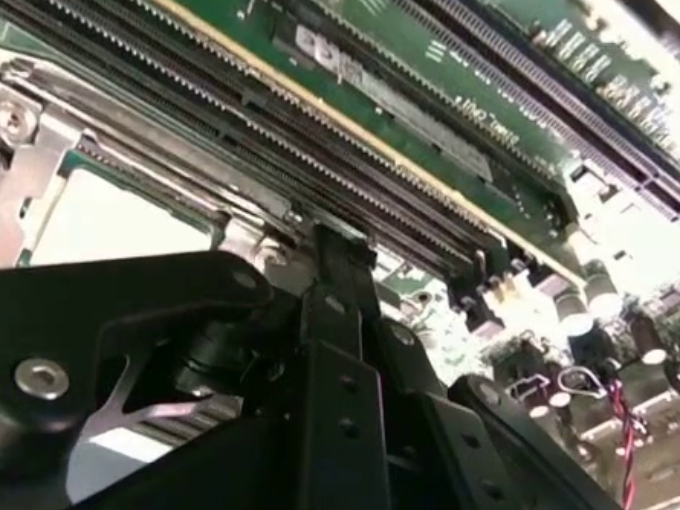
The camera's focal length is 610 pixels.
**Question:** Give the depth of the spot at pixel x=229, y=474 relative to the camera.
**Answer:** I'd estimate 73 mm.

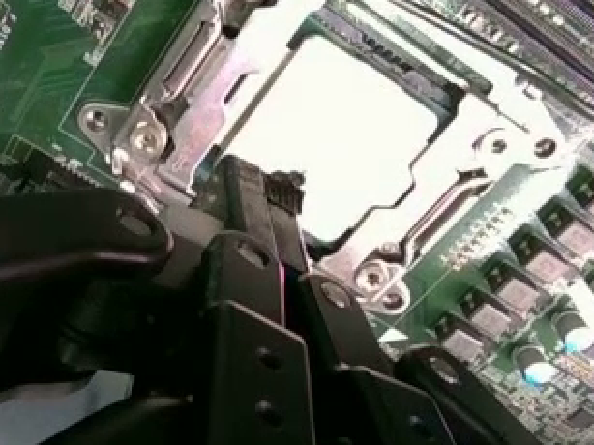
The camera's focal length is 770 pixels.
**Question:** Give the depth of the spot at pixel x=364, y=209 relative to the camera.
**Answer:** I'd estimate 195 mm.

